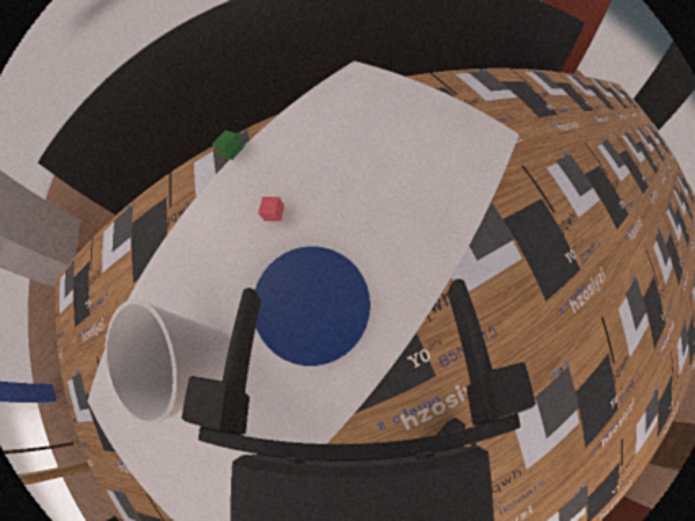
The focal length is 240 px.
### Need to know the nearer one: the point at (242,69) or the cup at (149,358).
The cup at (149,358)

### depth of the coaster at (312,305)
189 mm

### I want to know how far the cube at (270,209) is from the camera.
202 mm

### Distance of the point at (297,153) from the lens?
239 mm

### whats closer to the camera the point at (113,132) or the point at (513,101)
The point at (513,101)

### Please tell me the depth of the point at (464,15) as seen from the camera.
361 mm

